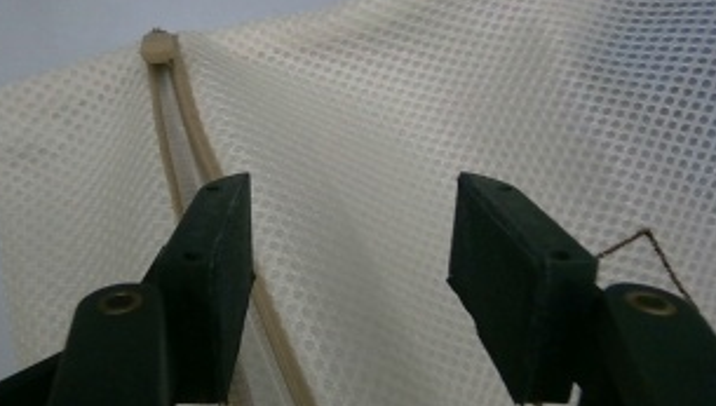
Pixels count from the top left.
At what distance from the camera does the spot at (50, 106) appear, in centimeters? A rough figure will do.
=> ~17 centimeters
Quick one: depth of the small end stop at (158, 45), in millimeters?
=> ~169 millimeters
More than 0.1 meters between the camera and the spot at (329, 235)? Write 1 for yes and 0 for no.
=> 1
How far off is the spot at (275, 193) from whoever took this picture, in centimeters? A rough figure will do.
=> ~16 centimeters
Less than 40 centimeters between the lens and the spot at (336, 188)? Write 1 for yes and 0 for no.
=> 1
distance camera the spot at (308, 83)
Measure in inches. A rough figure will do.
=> ~7 inches
